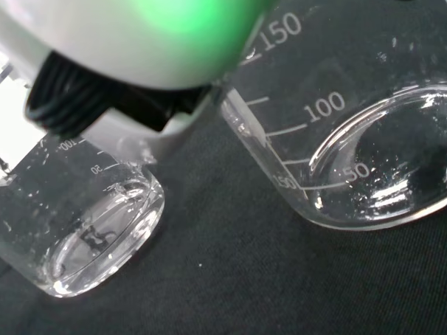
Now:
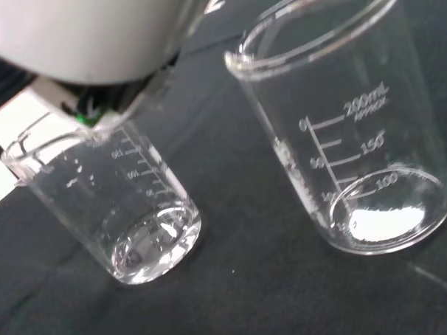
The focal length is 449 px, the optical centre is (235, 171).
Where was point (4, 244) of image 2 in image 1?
out of view
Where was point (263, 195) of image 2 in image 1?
[247, 156]
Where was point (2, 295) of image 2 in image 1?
out of view
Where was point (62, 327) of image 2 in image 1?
out of view
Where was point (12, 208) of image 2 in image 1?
out of view
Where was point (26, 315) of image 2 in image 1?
out of view
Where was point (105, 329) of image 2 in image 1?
out of view
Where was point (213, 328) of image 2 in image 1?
out of view
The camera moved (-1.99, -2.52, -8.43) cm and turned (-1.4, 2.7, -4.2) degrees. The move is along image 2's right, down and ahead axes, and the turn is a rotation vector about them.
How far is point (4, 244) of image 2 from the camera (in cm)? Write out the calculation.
Same point in image 1: out of view, so can't triangulate
Estimated depth ≈ 40.3 cm
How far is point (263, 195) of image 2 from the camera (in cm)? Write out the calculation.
Same point in image 1: (247, 156)
Lens distortion: small
Without the rotation = (247, 156) rotated by (1.4, -2.7, 4.2) degrees = (227, 145)
Shift in y = 145 - 195 = -50 px
Pixels from centre = 145 - 171 = -26 px
Depth = (focal length × move down - pixels from centre × move ahead) / shift = (449 × (-2.52) - (-26) × (-8.43)) / (-50) = (-1131.48 - 219.18) / (-50) = -1350.66 / (-50) = 27.0 cm
